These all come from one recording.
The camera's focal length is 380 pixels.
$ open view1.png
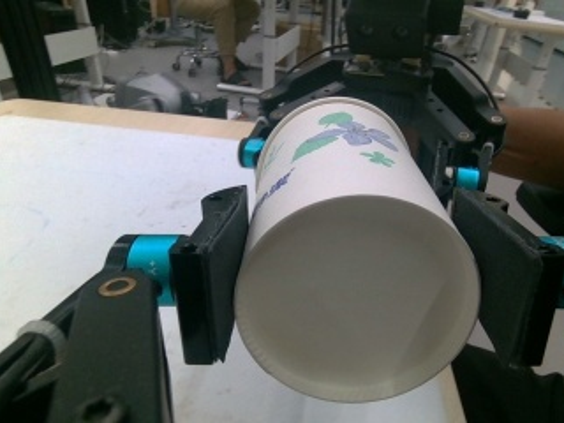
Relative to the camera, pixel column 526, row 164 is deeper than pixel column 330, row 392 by 0.211 m.
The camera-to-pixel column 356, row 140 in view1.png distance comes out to 0.101 m.
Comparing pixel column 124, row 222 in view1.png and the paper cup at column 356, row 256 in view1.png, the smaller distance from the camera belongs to the paper cup at column 356, row 256 in view1.png.
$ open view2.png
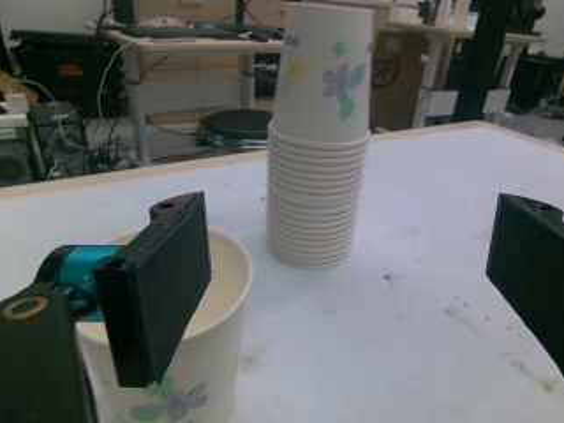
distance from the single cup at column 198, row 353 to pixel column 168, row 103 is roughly 1.865 m
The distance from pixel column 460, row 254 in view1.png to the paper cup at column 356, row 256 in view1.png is 0.021 m.
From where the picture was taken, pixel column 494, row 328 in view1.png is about 0.080 m away.
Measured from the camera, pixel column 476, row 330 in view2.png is 0.241 m away.
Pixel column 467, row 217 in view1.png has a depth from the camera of 0.092 m.
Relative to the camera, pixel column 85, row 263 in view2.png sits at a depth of 0.081 m.
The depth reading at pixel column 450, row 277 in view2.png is 0.289 m.
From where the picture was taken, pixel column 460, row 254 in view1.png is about 0.076 m away.
